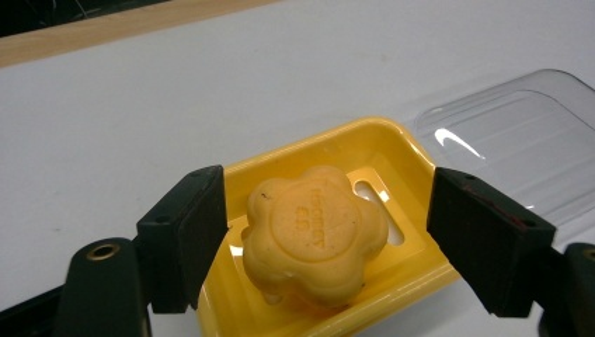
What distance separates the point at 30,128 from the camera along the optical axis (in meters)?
0.22

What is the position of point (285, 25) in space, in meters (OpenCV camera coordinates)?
(-0.011, -0.135, 0.286)

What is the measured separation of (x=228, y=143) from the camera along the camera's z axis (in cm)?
20.9

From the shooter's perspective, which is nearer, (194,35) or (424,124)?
(424,124)

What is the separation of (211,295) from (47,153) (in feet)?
0.56

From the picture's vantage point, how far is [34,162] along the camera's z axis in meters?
0.20

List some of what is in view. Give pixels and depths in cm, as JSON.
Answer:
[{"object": "orange flower-shaped soap", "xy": [316, 235], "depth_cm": 12.4}, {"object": "yellow soap dish", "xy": [392, 141], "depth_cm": 17.1}]

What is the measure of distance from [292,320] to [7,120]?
0.25 meters

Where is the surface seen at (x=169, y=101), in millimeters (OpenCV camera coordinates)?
(-98, -51, 232)

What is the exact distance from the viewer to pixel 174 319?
0.15m

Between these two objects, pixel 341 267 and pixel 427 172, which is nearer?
pixel 341 267

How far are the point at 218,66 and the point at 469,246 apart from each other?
232 millimetres

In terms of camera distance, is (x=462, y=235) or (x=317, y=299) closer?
(x=462, y=235)

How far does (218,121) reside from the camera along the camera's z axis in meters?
0.22

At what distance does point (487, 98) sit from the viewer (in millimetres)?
230

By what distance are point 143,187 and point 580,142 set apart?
291 mm

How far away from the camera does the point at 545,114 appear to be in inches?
8.70

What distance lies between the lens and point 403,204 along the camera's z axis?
17.0 centimetres
